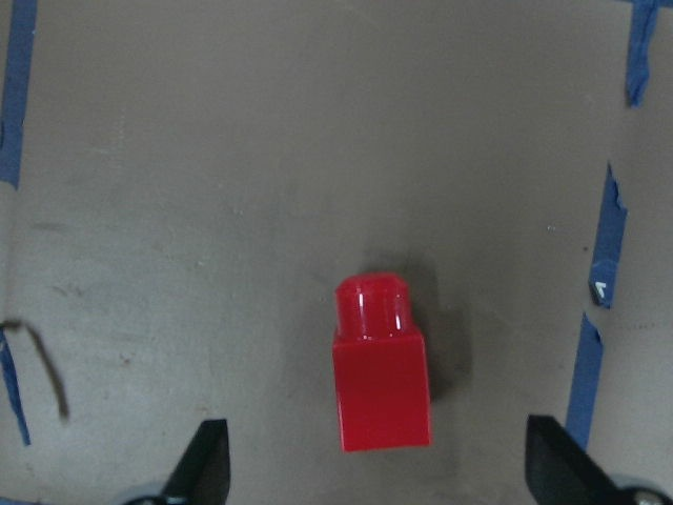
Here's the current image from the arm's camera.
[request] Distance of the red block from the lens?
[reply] 6.4 inches.
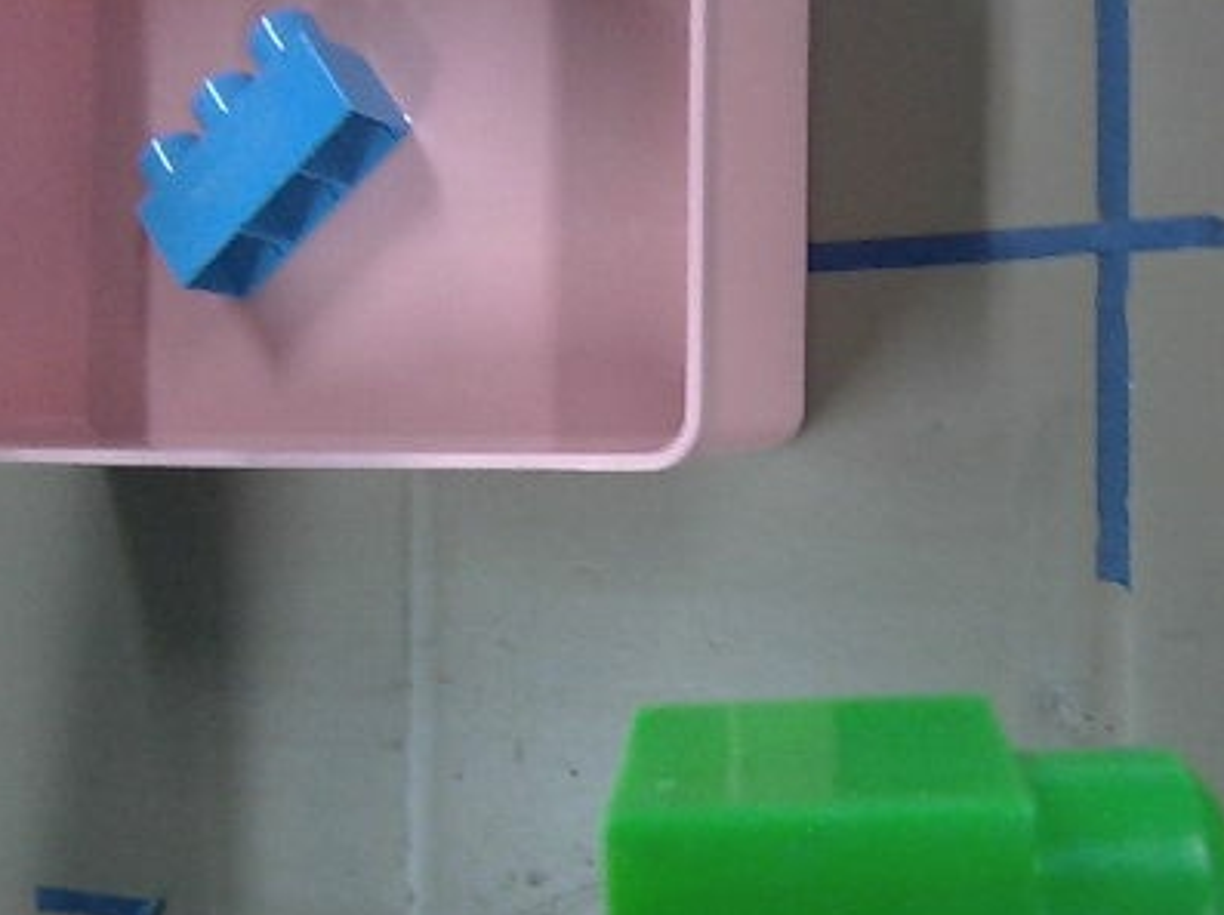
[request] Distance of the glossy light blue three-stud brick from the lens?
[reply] 19.3 inches.
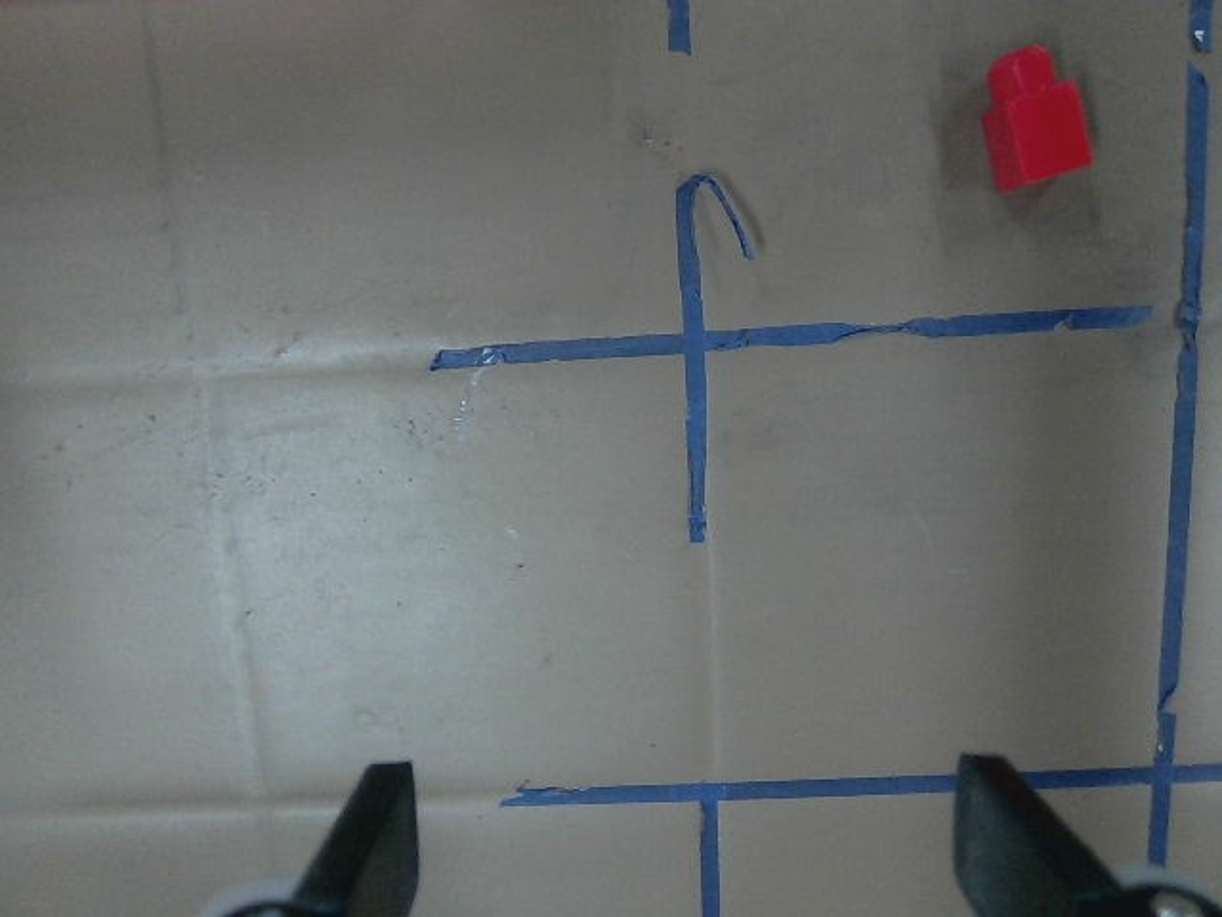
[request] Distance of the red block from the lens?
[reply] 15.2 inches.
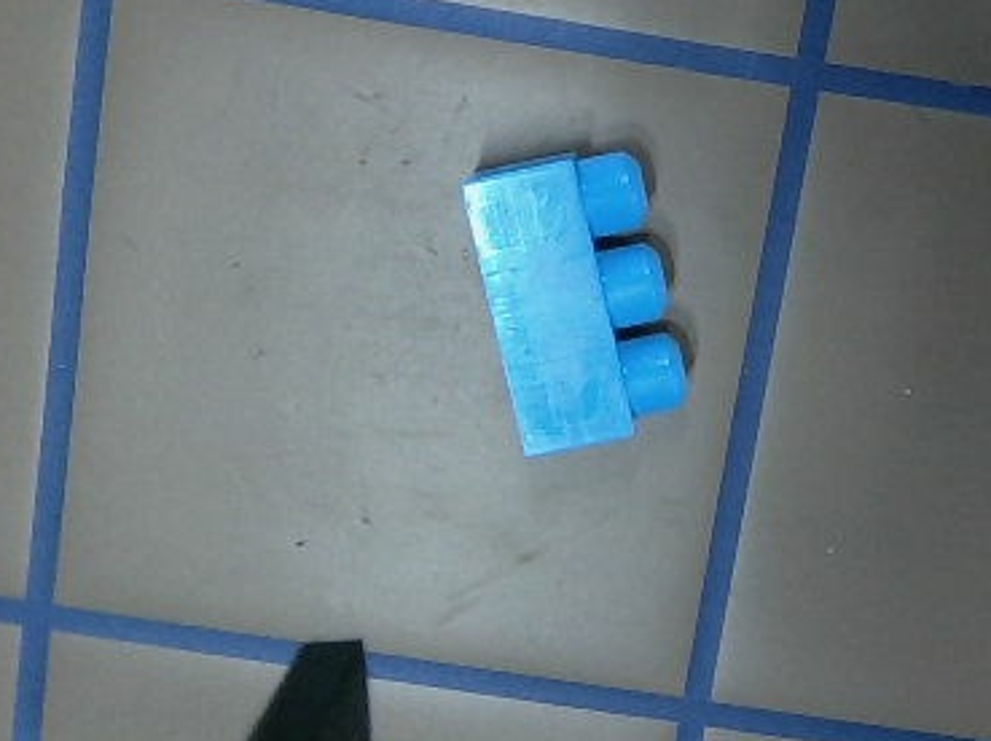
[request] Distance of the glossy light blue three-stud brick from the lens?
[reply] 16.1 inches.
